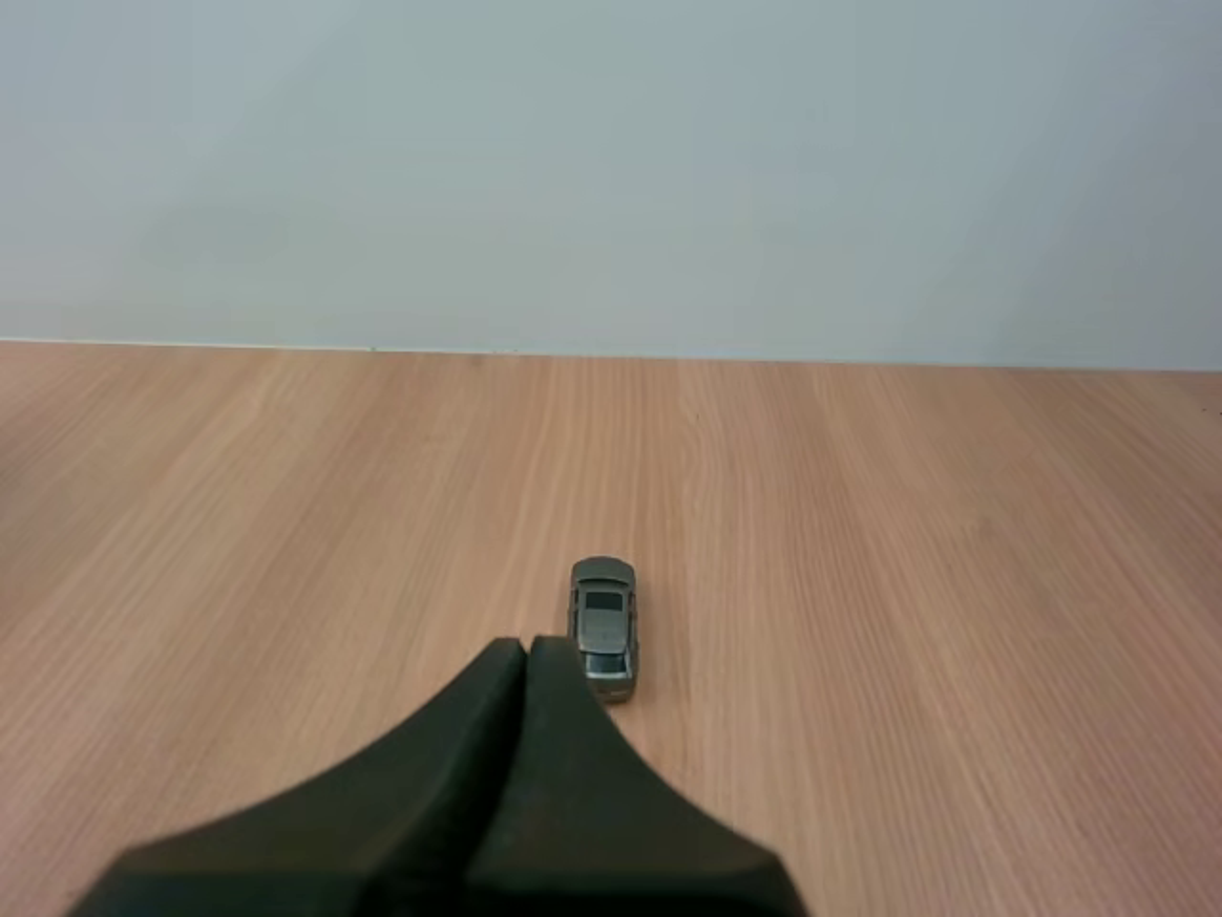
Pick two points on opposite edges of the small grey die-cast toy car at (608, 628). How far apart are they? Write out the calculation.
True size ≈ 2.4 cm
Edge pixels: (569, 631), (636, 627)
Size in pixels = sqrt((636 - 569)^2 + (631 - 627)^2) = 67 px
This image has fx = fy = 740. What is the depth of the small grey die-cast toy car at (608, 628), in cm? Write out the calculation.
Distance from the camera = focal length * true size / size in pixels = 740 * 2.4 / 67 = 26.5 cm
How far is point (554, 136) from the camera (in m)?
0.412
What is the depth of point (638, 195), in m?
0.430
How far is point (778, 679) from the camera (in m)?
0.276
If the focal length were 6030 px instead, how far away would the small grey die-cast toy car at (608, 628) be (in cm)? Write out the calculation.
Distance from the camera = focal length * true size / size in pixels = 6030 * 2.4 / 67 = 216.0 cm
